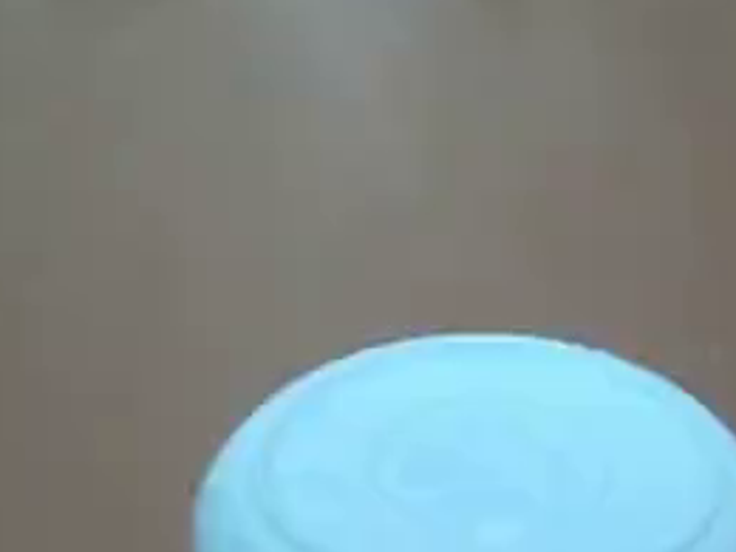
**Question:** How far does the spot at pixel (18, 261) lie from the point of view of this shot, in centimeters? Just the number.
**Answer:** 58.1

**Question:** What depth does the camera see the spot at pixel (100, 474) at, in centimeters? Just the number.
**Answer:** 46.6

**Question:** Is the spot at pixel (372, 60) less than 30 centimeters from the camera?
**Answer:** no

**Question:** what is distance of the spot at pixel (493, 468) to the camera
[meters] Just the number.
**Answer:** 0.100

